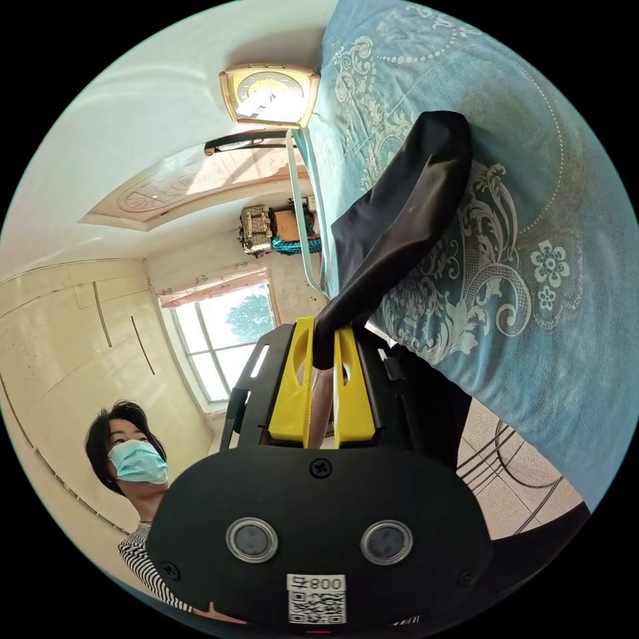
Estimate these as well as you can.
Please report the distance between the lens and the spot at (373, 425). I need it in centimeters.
It's 6.1 centimeters away.
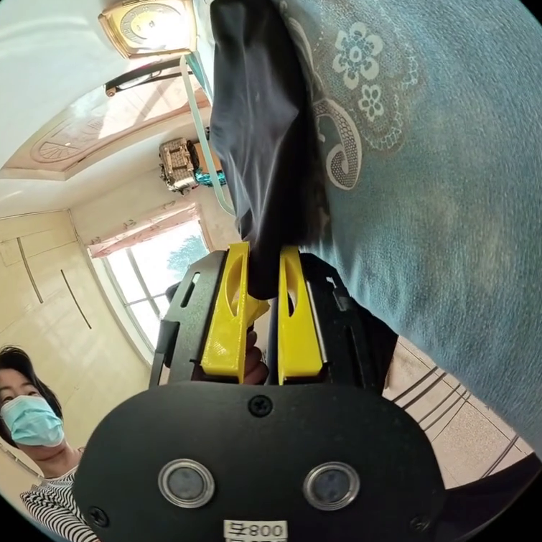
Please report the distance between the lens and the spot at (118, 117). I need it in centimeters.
It's 109.1 centimeters away.
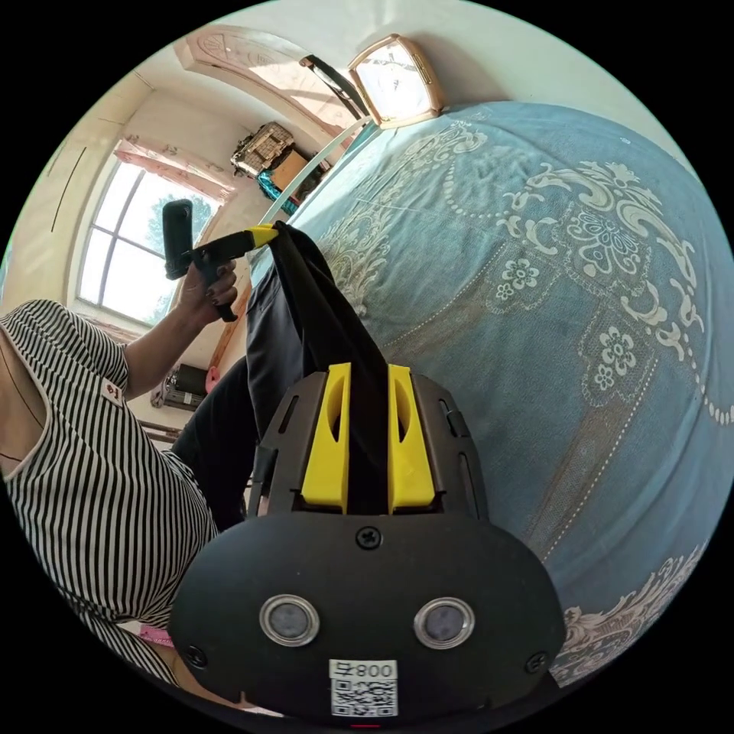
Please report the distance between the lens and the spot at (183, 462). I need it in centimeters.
It's 38.0 centimeters away.
